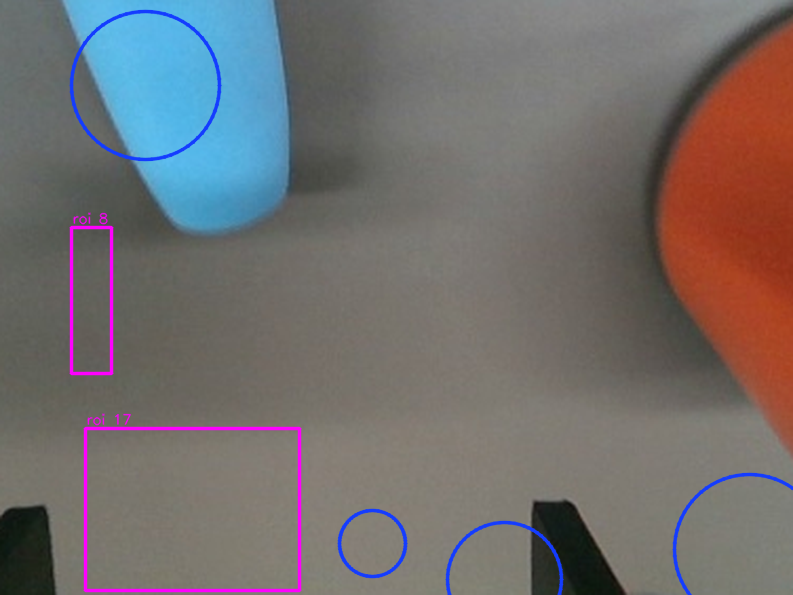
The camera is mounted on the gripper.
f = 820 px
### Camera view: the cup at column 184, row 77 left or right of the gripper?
left

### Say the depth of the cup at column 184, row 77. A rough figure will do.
0.30 meters

